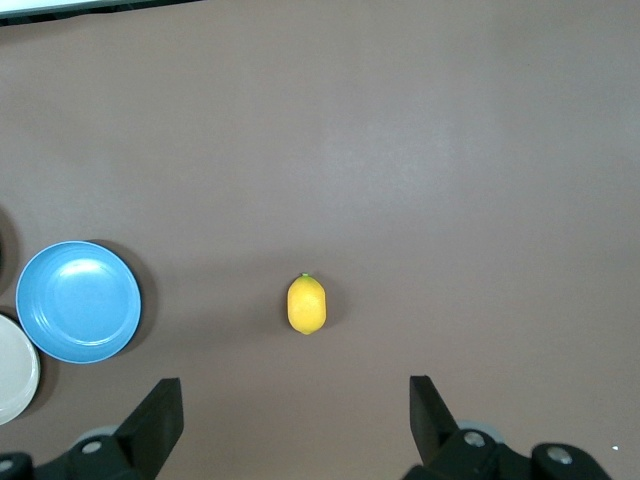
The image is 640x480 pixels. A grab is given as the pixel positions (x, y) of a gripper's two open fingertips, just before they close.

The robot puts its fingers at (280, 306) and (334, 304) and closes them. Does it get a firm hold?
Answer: Yes

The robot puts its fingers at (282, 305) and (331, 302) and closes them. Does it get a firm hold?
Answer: Yes

